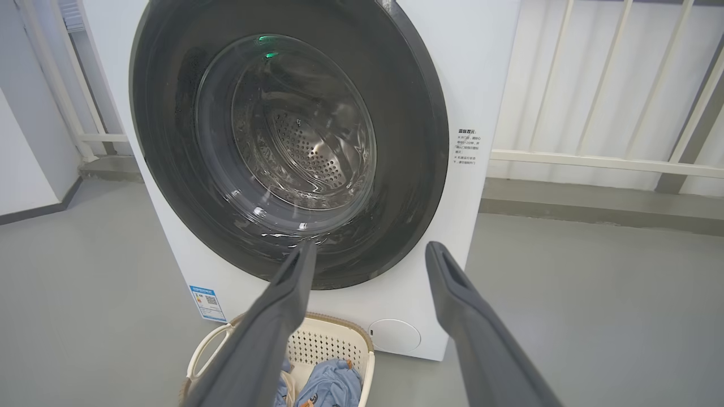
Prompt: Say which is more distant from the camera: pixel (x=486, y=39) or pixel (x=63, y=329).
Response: pixel (x=63, y=329)

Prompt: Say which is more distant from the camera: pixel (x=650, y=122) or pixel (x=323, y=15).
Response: pixel (x=650, y=122)

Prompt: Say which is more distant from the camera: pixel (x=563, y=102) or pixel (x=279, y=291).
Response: pixel (x=563, y=102)

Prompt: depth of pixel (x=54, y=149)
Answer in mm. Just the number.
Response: 1175

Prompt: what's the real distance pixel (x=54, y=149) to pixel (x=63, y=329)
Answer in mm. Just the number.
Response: 981

